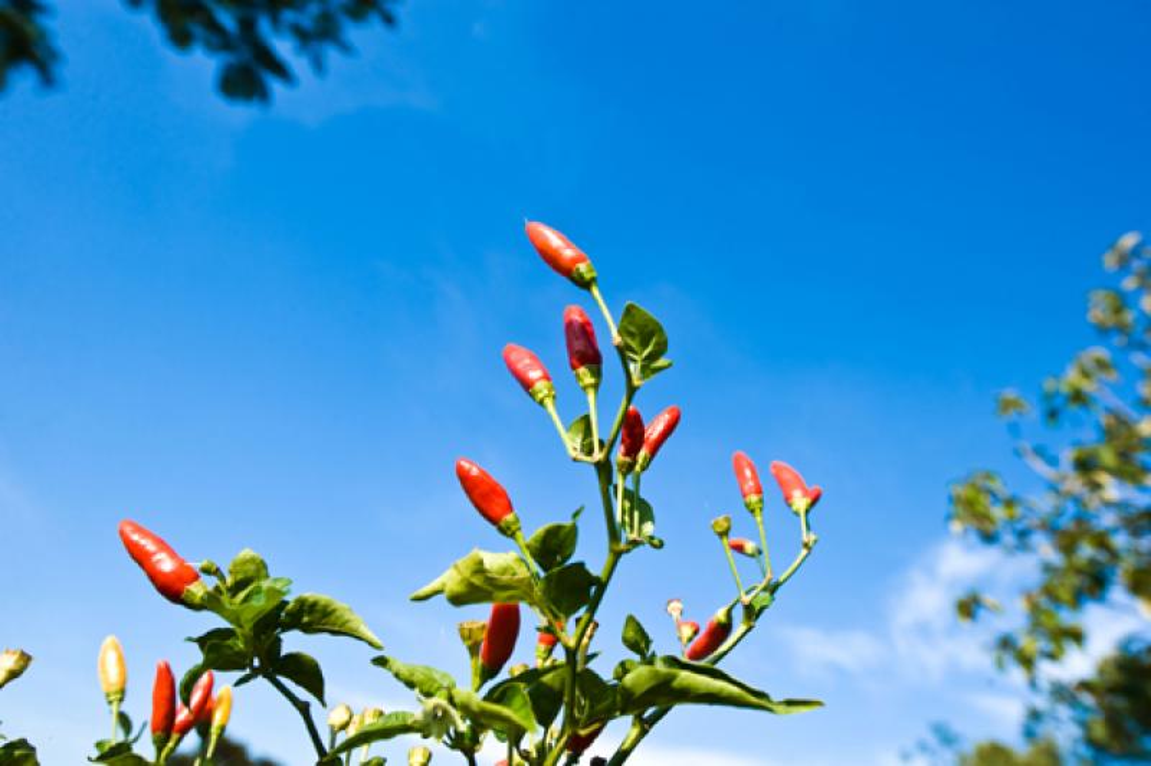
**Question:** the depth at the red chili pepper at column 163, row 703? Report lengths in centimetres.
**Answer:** The red chili pepper at column 163, row 703 sits about 32cm away.

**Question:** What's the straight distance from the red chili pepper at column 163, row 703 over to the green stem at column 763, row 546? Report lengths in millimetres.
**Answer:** About 174mm, straight-line.

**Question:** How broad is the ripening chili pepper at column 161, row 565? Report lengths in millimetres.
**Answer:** My estimate is 9mm.

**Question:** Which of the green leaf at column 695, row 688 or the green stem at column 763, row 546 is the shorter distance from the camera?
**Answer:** The nearer one is the green leaf.

